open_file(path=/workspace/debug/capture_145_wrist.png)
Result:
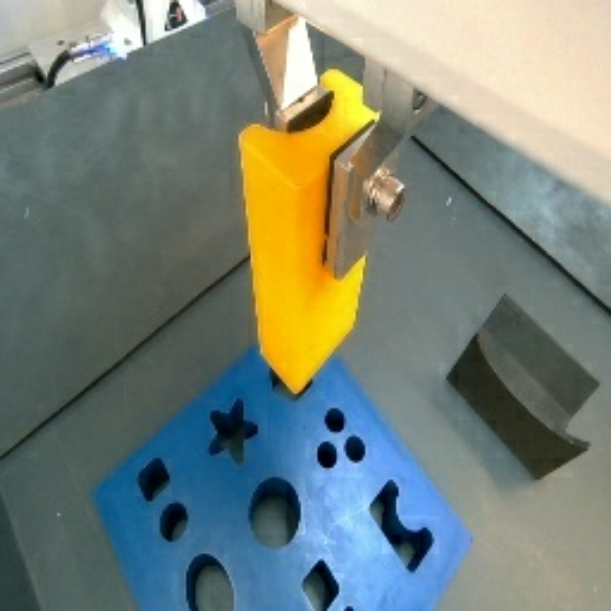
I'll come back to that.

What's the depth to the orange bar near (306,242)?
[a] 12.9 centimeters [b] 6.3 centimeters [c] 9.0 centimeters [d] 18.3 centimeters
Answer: a
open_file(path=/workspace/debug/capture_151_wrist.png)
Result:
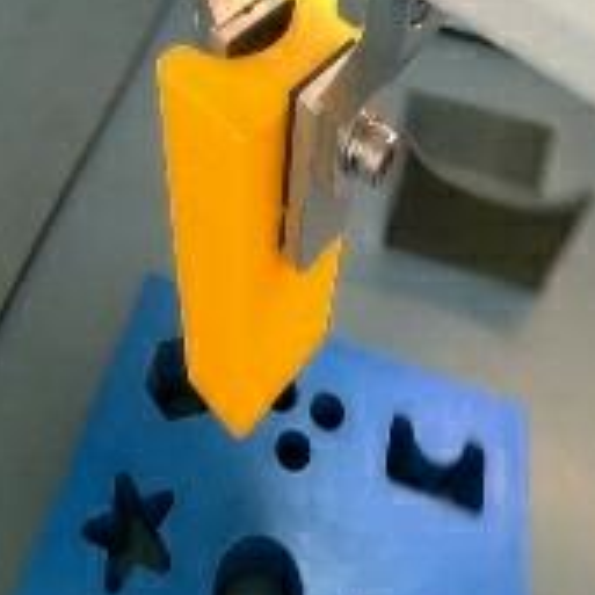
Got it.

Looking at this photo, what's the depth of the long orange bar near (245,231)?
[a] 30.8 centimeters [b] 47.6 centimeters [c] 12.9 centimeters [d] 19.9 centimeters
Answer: c
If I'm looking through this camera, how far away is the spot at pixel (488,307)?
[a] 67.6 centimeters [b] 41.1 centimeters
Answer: b
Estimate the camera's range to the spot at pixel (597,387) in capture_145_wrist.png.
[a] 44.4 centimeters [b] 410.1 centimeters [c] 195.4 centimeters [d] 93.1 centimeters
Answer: a
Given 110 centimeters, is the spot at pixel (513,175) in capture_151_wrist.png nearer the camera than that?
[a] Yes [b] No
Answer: a
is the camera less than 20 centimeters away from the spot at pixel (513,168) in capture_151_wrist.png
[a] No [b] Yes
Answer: a
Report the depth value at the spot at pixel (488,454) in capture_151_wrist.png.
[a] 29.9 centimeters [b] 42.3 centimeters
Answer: a
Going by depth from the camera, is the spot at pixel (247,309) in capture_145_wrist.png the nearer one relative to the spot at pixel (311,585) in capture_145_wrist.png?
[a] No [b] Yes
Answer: a
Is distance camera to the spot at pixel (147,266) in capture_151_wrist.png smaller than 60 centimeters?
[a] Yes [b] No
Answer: a
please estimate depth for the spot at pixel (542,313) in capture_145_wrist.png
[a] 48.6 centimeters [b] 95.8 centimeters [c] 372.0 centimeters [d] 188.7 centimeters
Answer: a
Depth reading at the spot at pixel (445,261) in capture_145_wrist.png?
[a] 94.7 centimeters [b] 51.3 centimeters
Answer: b
